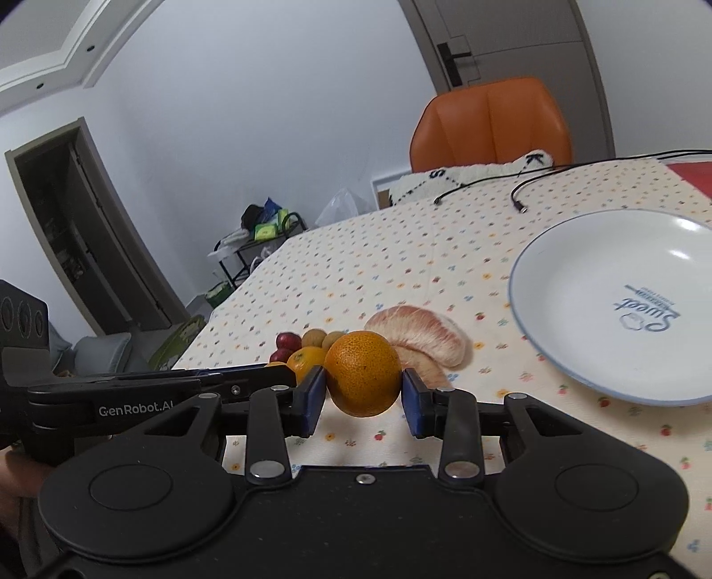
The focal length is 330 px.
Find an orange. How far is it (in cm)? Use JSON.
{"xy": [362, 364], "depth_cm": 13.3}
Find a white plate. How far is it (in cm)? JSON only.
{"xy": [612, 292], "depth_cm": 20.2}
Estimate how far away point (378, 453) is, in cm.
18.6
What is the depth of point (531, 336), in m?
0.166
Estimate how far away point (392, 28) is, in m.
1.223
